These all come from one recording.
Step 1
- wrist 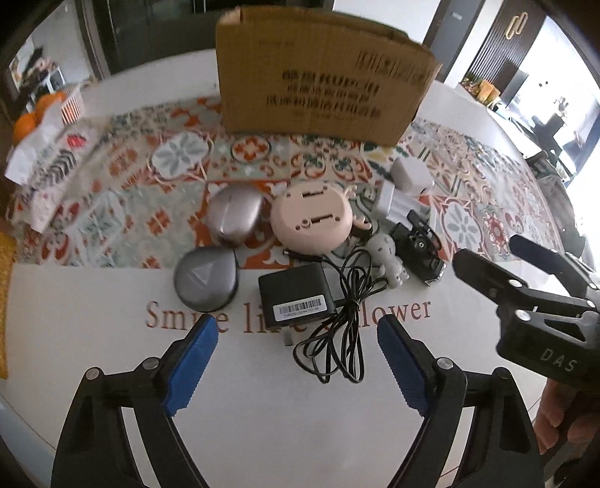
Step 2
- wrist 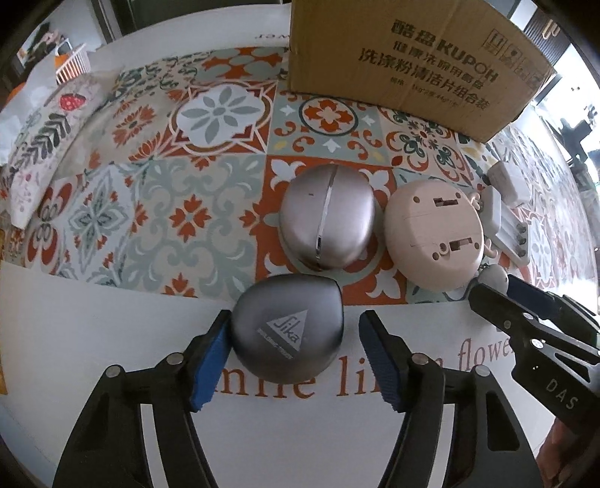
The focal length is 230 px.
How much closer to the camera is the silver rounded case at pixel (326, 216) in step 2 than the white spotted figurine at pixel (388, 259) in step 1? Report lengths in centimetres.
8.3 cm.
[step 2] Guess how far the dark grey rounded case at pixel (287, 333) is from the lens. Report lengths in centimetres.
Approx. 9.6 cm.
